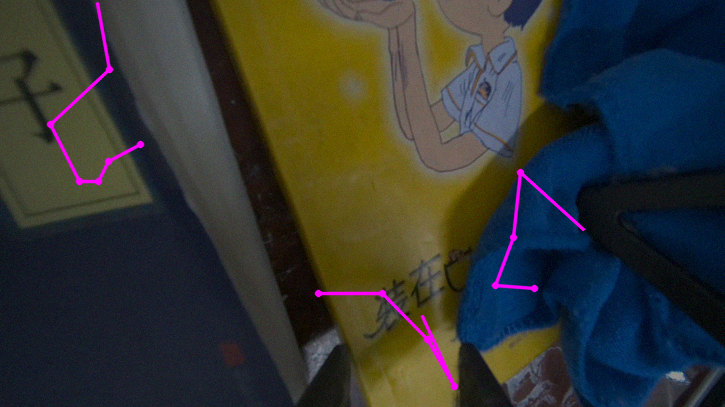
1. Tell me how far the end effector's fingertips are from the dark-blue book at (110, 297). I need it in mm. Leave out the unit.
84
